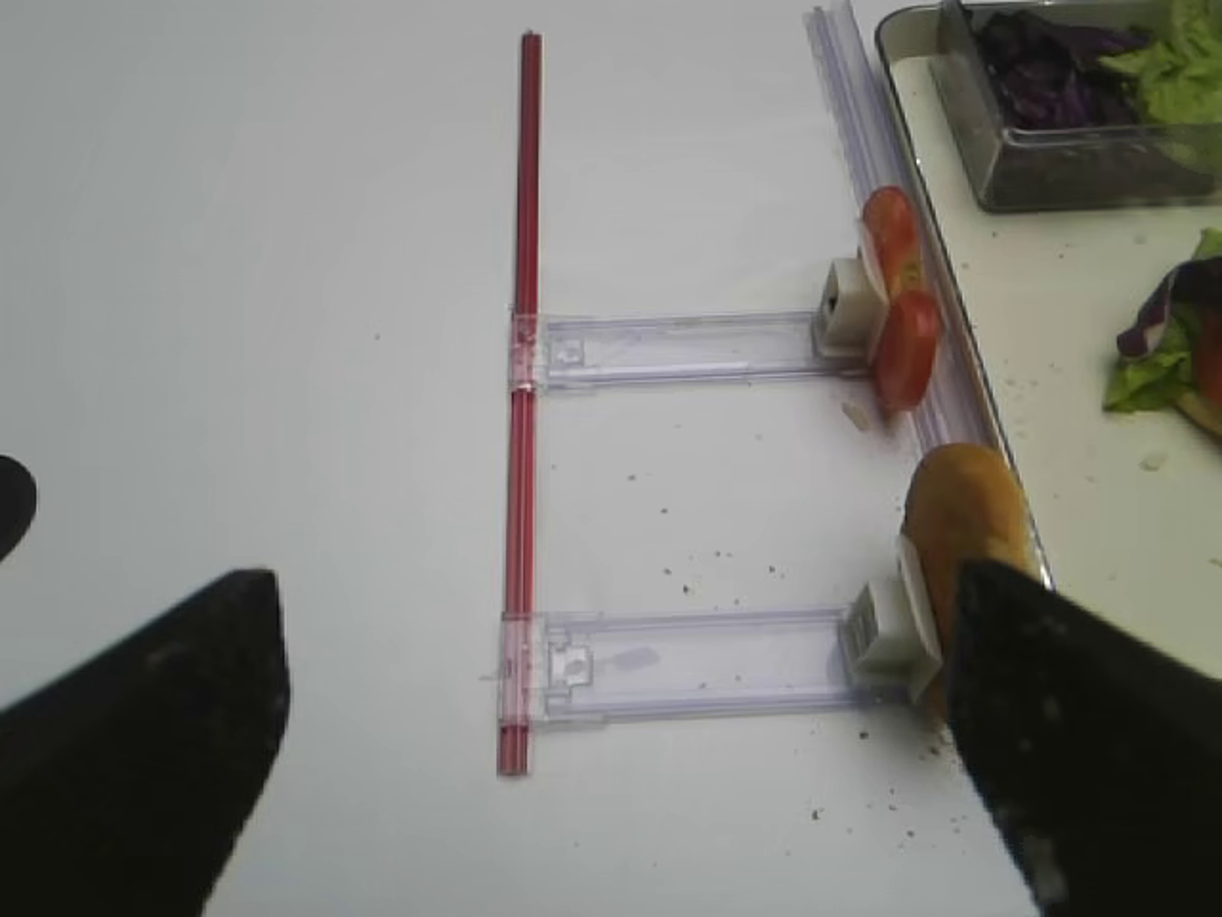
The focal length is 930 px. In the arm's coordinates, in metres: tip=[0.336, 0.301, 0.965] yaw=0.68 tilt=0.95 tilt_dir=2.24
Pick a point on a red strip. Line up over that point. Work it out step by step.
Red strip: pixel (520, 535)
Spot straight below the gripper: (604, 868)
Error right in the image ≈ -0.032 m
Error up in the image ≈ 0.116 m
Image right, in the arm's axes = (cos(yaw), sin(yaw)) = (cos(0.68), sin(0.68)) = (0.778, 0.629)
Image up, in the arm's axes = (-sin(yaw), cos(yaw)) = (-0.629, 0.778)
Move = error right * image right + error up * image up = -0.032 * (0.778, 0.629) + 0.116 * (-0.629, 0.778) = (-0.098, 0.070) m
Goal = tip + move = (0.336, 0.301) + (-0.098, 0.070) = (0.238, 0.371) m
Length of the move = sqrt((-0.098)^2 + 0.070^2) = 0.120 m
Already lined up (within 0.02 m)? 0.120 >= 0.02, so no
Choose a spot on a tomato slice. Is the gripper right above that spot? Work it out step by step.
Tomato slice: pixel (902, 371)
Spot straight below the gripper: (604, 868)
Error right in the image ≈ 0.112 m
Error up in the image ≈ 0.160 m
Image right, in the arm's axes = (cos(yaw), sin(yaw)) = (cos(0.68), sin(0.68)) = (0.778, 0.629)
Image up, in the arm's axes = (-sin(yaw), cos(yaw)) = (-0.629, 0.778)
Move = error right * image right + error up * image up = 0.112 * (0.778, 0.629) + 0.160 * (-0.629, 0.778) = (-0.014, 0.195) m
Goal = tip + move = (0.336, 0.301) + (-0.014, 0.195) = (0.322, 0.496) m
Length of the move = sqrt((-0.014)^2 + 0.195^2) = 0.196 m
Lined up (within 0.02 m)? 0.196 >= 0.02, so no
